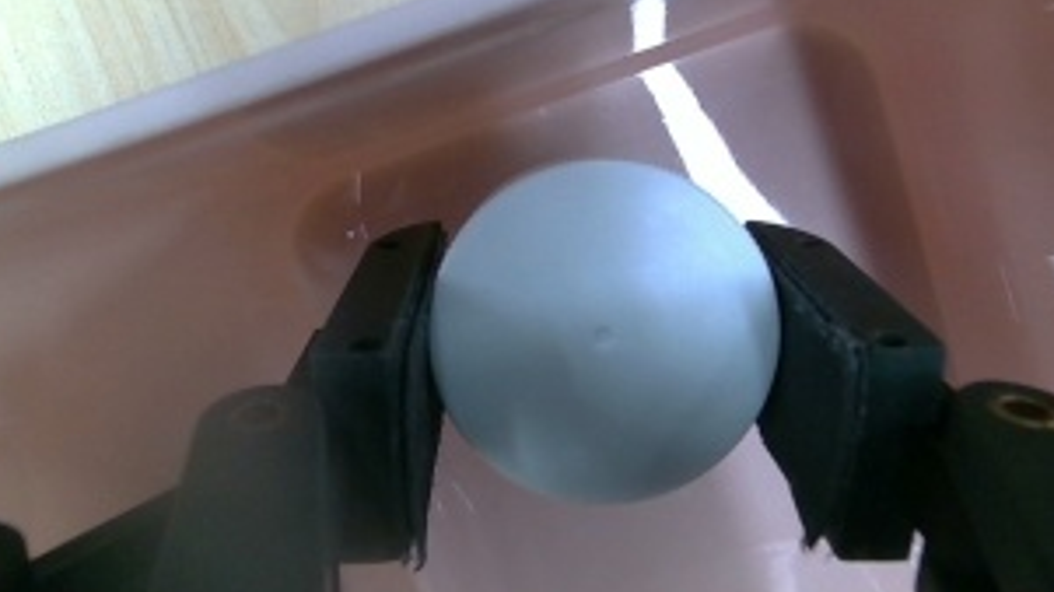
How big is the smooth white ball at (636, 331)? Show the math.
Actual size ≈ 4.0 cm
Endpoints: (432, 331), (779, 331)
Apparent size = 779 - 432 = 347 px
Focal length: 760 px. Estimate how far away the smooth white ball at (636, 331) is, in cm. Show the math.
Distance = focal length * actual size / apparent size = 760 * 4.0 / 347 = 8.8 cm
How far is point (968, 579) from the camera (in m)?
0.07
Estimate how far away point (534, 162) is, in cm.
18.1
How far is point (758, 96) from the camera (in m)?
0.18
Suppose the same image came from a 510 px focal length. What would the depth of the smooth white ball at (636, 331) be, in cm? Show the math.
Distance = focal length * actual size / apparent size = 510 * 4.0 / 347 = 5.9 cm
